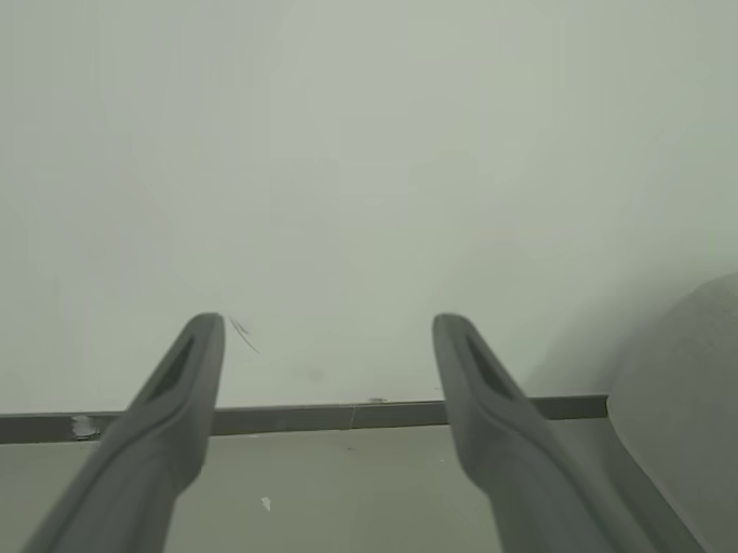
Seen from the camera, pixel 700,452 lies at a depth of 549 mm.
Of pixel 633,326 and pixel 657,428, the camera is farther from pixel 633,326.
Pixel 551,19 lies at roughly 496 mm from the camera.
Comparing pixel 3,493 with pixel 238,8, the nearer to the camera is pixel 238,8.
